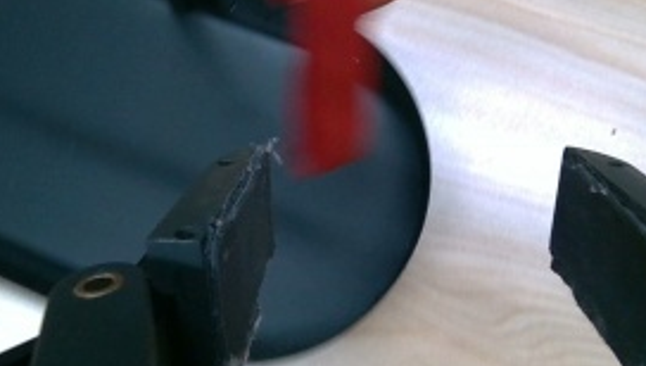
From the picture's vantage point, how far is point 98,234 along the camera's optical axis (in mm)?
243

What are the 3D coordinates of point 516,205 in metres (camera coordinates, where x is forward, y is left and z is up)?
(0.228, -0.088, -0.010)

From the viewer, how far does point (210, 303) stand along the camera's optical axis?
73mm

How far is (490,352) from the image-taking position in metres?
0.218

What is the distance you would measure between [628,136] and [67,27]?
0.904 ft

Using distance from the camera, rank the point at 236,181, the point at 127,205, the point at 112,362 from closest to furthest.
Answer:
the point at 112,362 < the point at 236,181 < the point at 127,205

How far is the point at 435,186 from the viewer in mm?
233

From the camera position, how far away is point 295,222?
0.234m

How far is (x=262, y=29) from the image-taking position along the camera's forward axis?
251 millimetres

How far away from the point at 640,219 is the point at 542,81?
182mm

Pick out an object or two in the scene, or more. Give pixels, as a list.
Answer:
- blurred red charm [331, 60]

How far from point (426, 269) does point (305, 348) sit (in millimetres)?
62

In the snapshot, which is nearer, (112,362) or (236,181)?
(112,362)

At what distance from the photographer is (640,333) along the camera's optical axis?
7.2cm

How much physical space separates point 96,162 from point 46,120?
34mm

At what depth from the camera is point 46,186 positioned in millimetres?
250

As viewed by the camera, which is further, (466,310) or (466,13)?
(466,13)

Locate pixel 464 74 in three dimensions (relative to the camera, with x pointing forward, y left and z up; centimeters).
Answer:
(24.2, -6.8, 5.2)
